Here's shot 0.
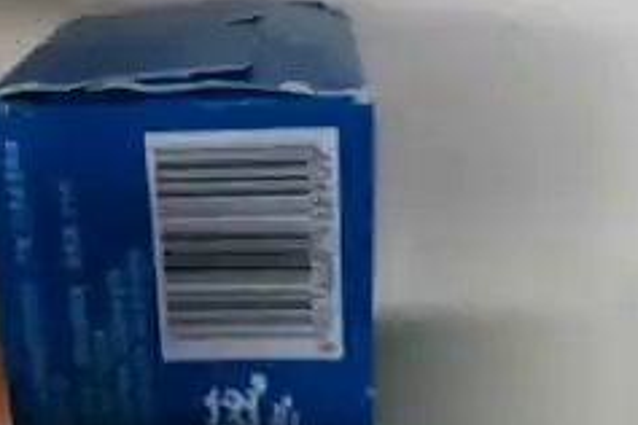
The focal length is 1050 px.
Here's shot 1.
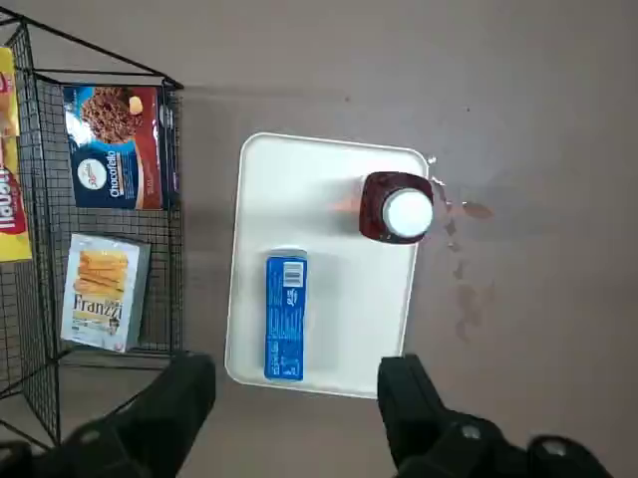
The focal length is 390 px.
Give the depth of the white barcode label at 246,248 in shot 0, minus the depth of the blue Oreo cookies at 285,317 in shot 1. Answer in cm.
-38.1cm.
